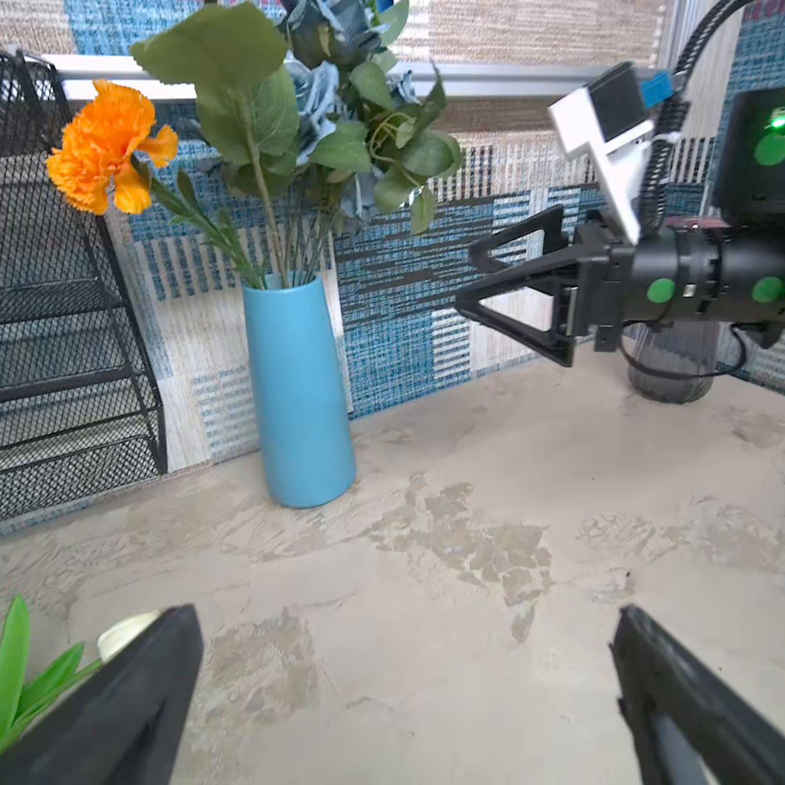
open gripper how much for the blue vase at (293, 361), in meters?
0.083 m.
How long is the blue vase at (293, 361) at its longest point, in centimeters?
20.9 cm.
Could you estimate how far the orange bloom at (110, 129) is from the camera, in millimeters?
257 mm.
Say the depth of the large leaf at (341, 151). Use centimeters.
32.2 cm.
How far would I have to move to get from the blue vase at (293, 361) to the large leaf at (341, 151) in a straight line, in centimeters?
16.8 cm.
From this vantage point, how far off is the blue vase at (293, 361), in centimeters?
39.6 cm.
